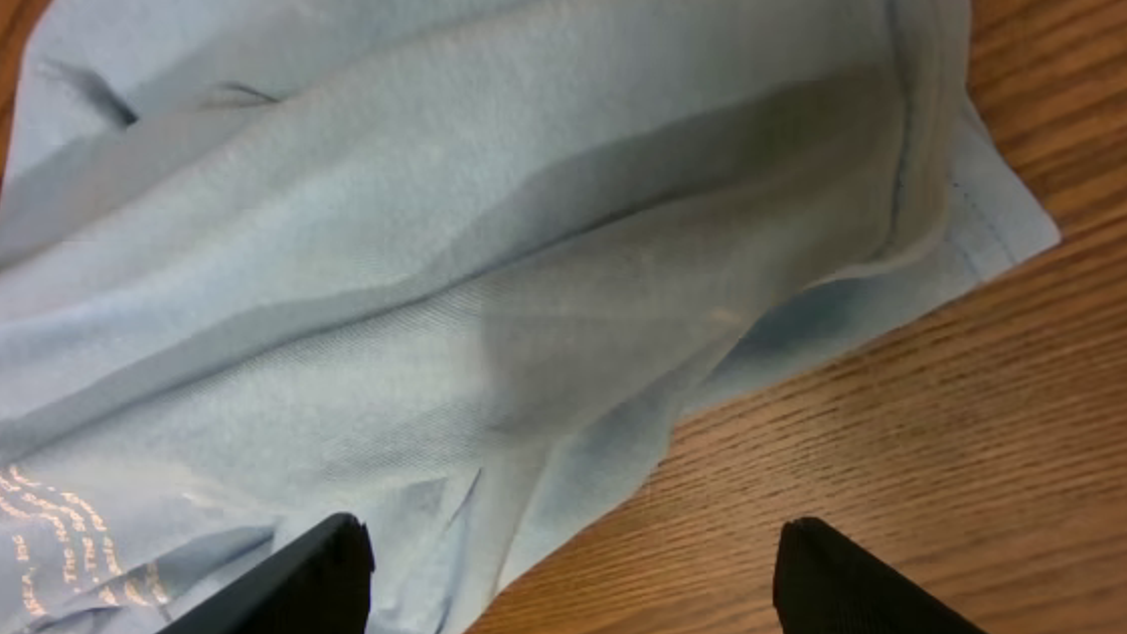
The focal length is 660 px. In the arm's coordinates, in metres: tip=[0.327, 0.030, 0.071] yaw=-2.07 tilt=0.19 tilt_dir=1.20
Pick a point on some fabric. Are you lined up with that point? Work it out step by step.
Fabric: pixel (449, 206)
Where the gripper would land: (621, 357)
Error right in the image ≈ -0.040 m
Error up in the image ≈ 0.029 m
Image right, in the arm's axes = (cos(yaw), sin(yaw)) = (cos(-2.07), sin(-2.07)) = (-0.479, -0.878)
Image up, in the arm's axes = (-sin(yaw), cos(yaw)) = (0.878, -0.479)
Move = error right · image right + error up · image up = -0.040 · (-0.479, -0.878) + 0.029 · (0.878, -0.479) = (0.045, 0.021) m
Goal = tip + move = (0.327, 0.030) + (0.045, 0.021) = (0.372, 0.051) m
Length of the move = √(0.045² + 0.021²) = 0.050 m
Lined up (within 0.02 m)? 0.050 ≥ 0.02, so no
